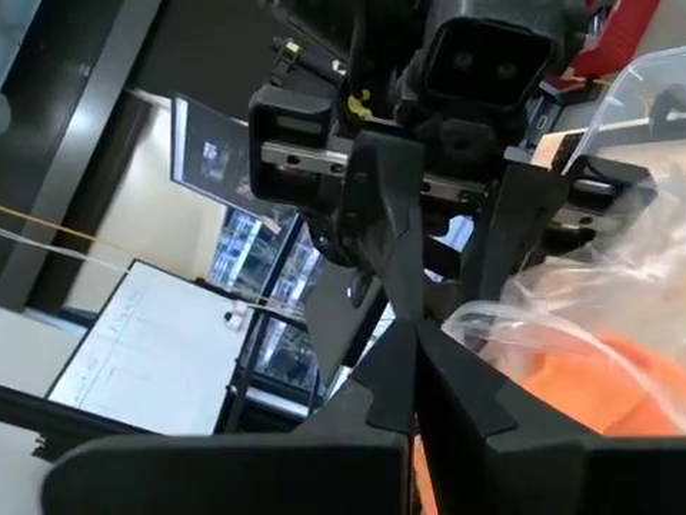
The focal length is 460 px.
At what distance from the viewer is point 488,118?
0.201 metres

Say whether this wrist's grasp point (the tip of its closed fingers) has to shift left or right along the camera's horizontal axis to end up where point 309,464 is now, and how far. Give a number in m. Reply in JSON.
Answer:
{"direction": "left", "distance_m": 0.020}

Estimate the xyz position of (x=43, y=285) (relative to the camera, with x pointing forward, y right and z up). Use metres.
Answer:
(2.922, -1.818, -0.171)

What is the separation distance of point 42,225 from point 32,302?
1.640 ft

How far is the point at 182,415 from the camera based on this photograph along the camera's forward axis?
2743 millimetres

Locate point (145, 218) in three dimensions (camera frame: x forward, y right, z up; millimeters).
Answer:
(3087, -1277, 254)

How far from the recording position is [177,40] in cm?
283.1

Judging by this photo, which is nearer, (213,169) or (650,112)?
(650,112)

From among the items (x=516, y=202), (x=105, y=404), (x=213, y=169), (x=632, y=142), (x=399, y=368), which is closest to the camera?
(x=399, y=368)

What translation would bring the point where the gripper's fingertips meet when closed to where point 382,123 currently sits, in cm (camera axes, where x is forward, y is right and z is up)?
(9.0, 0.0, 7.6)

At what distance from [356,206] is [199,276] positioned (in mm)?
3234

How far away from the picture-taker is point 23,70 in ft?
8.642

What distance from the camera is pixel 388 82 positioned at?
10.12 inches

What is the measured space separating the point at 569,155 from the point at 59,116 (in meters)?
2.853

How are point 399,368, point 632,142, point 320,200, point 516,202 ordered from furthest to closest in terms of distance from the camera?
point 632,142, point 320,200, point 516,202, point 399,368

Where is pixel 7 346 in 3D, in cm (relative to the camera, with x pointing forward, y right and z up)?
(271.8, -189.0, -50.6)

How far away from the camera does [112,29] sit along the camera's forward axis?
2718mm

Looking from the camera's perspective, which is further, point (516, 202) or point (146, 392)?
point (146, 392)

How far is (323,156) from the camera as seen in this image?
20.9 cm

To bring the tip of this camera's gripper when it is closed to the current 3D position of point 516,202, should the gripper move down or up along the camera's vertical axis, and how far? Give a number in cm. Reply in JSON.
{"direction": "up", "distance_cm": 4.2}

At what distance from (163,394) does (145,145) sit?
1.532m

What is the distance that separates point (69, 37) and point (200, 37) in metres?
0.699

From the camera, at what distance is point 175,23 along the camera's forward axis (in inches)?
110.74

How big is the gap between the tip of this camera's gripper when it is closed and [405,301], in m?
0.055

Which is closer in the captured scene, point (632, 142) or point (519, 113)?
point (519, 113)

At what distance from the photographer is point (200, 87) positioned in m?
2.900

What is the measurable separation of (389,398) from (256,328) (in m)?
3.281
